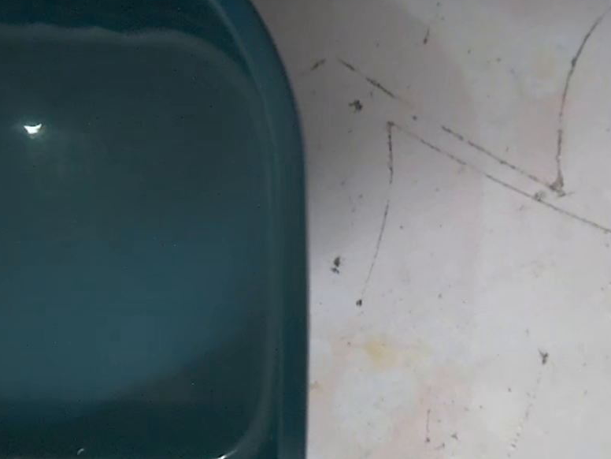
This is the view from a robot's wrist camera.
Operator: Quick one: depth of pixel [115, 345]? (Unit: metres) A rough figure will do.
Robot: 0.18 m
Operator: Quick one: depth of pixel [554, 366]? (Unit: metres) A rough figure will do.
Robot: 0.16 m
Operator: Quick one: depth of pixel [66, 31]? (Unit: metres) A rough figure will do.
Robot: 0.16 m
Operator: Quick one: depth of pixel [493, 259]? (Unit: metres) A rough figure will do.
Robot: 0.16 m
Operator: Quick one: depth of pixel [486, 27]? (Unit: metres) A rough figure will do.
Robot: 0.15 m
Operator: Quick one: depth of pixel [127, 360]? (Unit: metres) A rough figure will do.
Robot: 0.18 m
